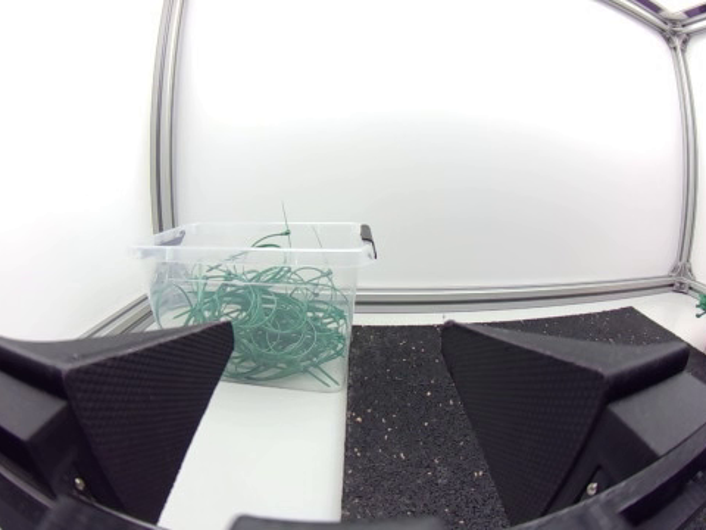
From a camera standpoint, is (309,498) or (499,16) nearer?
(309,498)

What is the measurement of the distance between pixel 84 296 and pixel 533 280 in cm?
82.7

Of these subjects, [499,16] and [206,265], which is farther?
[499,16]

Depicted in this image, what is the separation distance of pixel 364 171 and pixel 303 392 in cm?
39.6

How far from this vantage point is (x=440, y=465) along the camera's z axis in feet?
0.801

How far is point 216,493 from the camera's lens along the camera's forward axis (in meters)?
0.210

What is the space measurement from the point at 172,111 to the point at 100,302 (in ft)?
1.258

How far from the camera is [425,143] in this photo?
0.576 metres

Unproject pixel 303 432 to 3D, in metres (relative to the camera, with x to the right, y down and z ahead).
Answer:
(-0.047, 0.167, 0.301)

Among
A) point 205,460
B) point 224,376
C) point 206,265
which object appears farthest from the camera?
point 224,376

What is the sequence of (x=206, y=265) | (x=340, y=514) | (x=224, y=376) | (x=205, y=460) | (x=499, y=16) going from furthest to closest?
(x=499, y=16), (x=224, y=376), (x=206, y=265), (x=205, y=460), (x=340, y=514)

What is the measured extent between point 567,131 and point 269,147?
62.0 centimetres

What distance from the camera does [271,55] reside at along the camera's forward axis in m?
0.523

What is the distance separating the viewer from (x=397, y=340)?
0.474 m

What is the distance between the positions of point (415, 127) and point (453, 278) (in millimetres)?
302

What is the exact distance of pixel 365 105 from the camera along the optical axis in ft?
1.825

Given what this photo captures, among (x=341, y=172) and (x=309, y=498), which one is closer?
(x=309, y=498)

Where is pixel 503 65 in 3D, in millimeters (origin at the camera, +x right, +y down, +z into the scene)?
(309, -390, 531)

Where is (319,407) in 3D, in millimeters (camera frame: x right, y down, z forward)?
(-35, 156, 342)

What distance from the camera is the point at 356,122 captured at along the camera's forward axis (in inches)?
22.24

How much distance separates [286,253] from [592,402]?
0.281 m

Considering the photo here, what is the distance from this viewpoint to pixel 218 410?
32.0 cm

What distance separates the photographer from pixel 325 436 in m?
0.296
